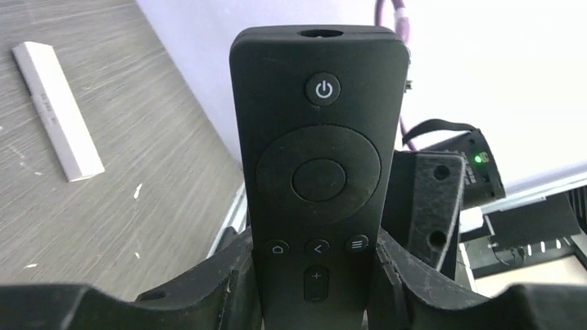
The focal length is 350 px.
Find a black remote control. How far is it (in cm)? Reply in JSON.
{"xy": [319, 161], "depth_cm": 9.2}
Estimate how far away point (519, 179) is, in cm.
80.7
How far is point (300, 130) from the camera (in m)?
0.087
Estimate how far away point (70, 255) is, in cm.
36.4
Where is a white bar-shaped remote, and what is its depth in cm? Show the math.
Location: (56, 110)
Endpoints: (28, 42), (87, 178)
Span in the image = √((87 − 28)² + (178 − 42)²) = 148 px
Actual span ≈ 15.5 cm
Depth = focal length × actual span ÷ span in the image = 350 × 15.5 ÷ 148 = 36.7 cm
